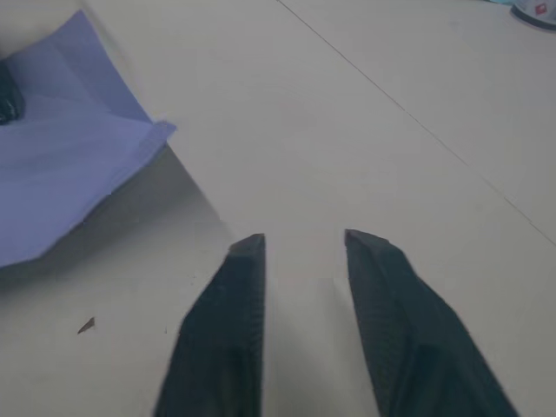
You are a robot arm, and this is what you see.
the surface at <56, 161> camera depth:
169 mm
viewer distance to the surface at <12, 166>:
163 mm
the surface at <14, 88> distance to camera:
183 mm
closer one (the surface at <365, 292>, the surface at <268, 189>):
the surface at <365, 292>
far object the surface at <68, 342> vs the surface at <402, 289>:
the surface at <68, 342>
